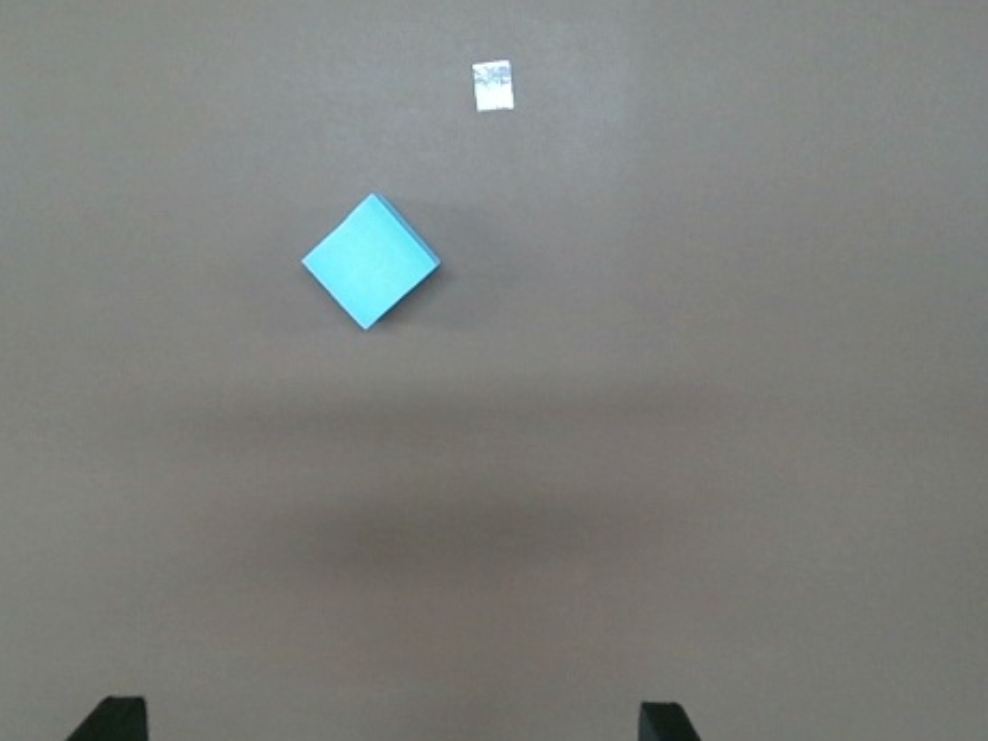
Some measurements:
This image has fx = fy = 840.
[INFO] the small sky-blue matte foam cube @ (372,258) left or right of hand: left
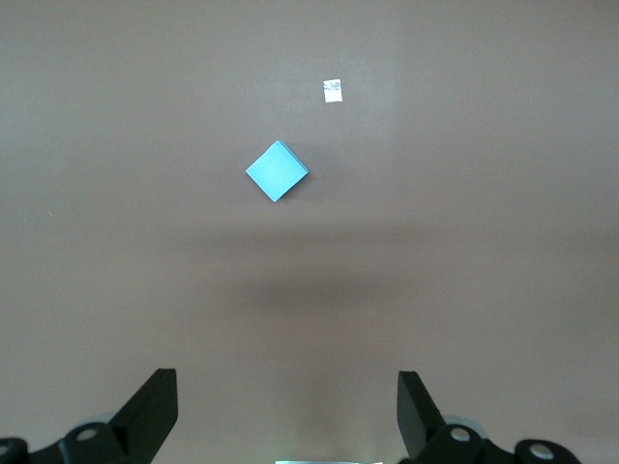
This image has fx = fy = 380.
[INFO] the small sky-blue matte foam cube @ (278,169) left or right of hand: left
